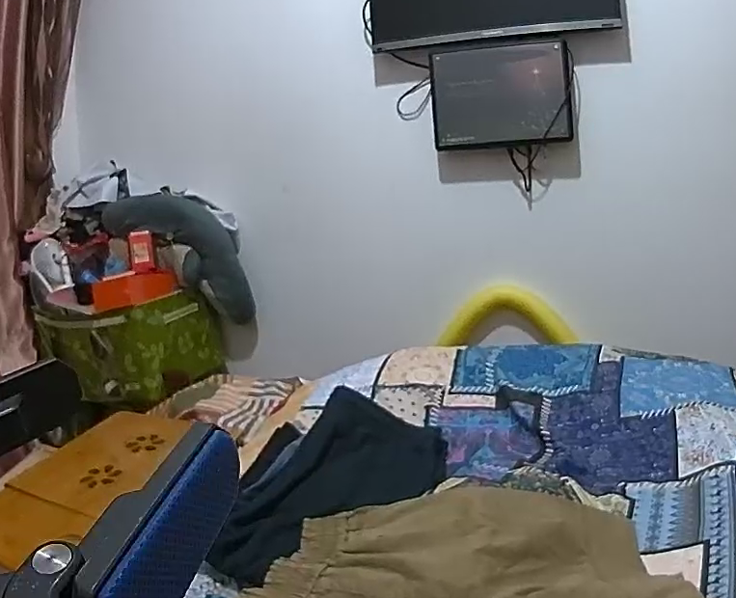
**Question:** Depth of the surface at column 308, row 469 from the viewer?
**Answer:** It's 29.8 inches away.

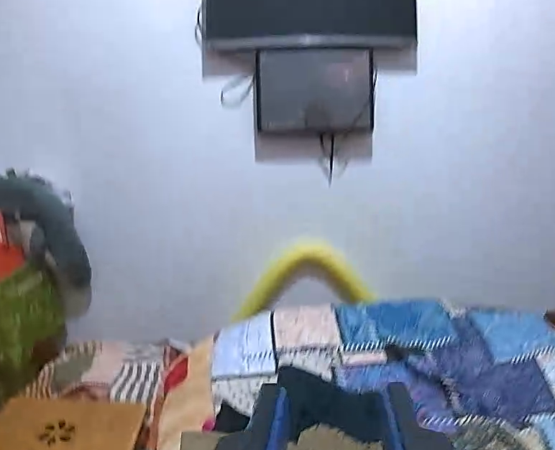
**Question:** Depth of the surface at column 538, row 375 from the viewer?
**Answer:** It's 26.6 inches away.

